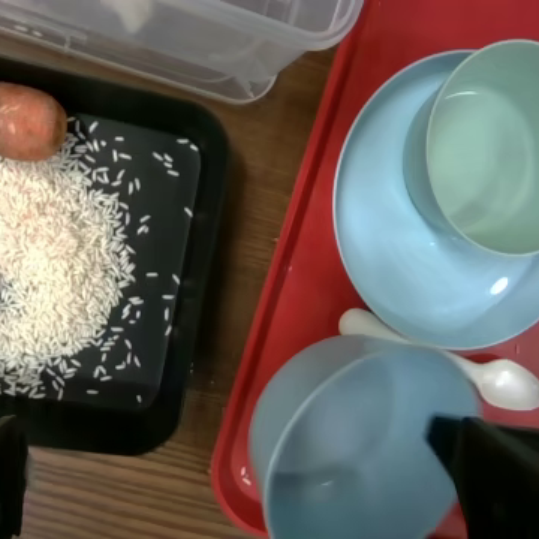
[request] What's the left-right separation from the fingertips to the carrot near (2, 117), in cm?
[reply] 11.5 cm to the left or so.
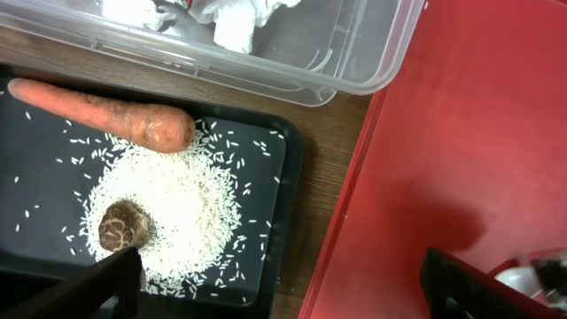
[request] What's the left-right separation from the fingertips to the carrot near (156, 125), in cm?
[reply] 9.0 cm to the left or so.
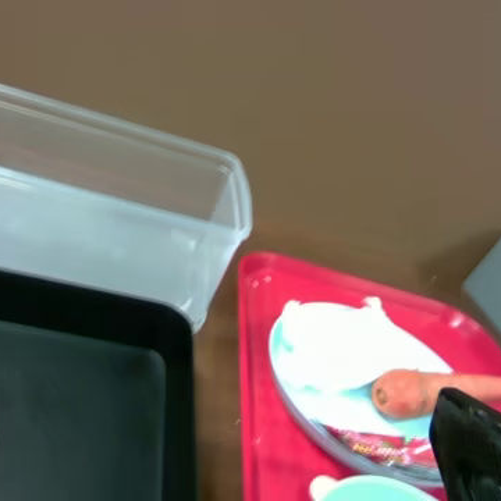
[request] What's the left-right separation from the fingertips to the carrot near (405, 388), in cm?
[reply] 14.4 cm to the right or so.
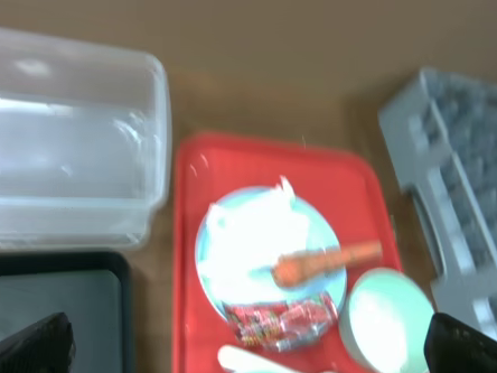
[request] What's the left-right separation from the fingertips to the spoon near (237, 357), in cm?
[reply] 1.4 cm to the left or so.
